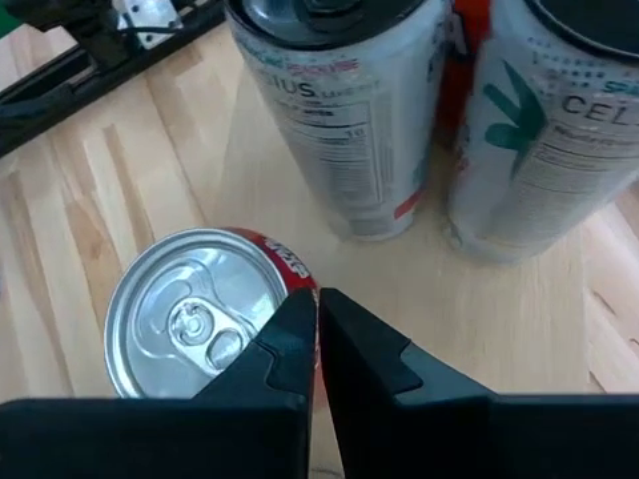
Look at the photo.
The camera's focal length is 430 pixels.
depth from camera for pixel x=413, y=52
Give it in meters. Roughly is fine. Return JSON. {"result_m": 0.10}
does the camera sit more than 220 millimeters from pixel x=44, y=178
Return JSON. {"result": true}
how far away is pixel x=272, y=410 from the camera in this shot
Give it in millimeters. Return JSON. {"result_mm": 35}
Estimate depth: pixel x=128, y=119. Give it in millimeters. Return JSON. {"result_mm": 476}
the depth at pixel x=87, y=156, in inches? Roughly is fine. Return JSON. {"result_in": 19}
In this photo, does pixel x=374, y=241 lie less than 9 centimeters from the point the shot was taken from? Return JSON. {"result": false}
